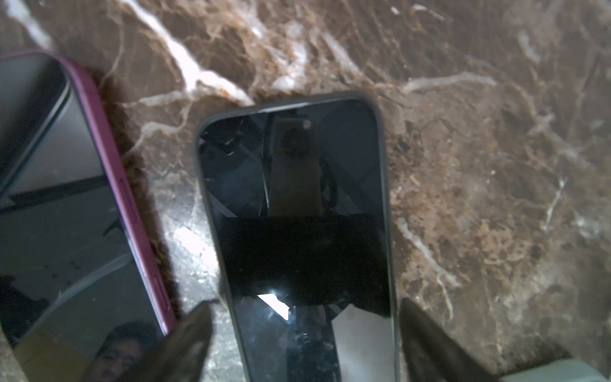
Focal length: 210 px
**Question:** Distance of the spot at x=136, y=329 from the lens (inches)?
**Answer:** about 3.8 in

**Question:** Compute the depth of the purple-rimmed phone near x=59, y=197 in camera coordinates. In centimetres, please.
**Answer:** about 8.4 cm

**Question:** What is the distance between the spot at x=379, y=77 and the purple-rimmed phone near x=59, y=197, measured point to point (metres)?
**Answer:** about 0.137 m

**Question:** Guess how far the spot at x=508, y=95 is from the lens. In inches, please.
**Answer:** about 3.7 in

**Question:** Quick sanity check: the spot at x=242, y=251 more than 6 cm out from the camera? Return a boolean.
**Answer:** true

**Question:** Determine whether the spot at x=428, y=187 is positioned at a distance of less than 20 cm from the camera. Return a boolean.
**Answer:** true

